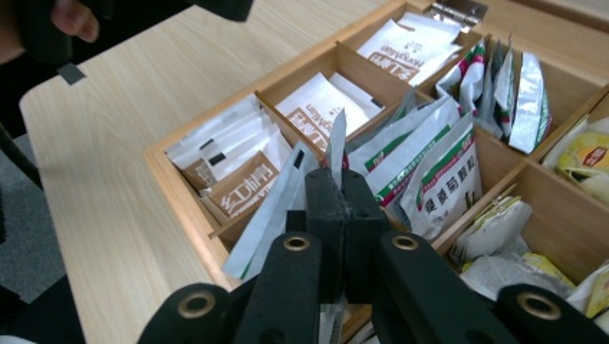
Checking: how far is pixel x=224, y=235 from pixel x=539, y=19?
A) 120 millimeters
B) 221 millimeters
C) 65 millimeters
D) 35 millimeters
B
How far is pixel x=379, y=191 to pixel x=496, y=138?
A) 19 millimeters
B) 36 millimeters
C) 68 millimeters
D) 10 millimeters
C
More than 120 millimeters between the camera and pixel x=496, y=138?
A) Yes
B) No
A
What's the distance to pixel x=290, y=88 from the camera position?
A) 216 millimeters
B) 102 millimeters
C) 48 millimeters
A
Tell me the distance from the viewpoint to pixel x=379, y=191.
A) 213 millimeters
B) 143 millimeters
B
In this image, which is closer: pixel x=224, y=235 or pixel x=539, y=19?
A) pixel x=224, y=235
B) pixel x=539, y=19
A
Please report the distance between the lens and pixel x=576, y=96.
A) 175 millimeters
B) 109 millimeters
A
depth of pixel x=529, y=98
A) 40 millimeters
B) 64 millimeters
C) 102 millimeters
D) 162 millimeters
D
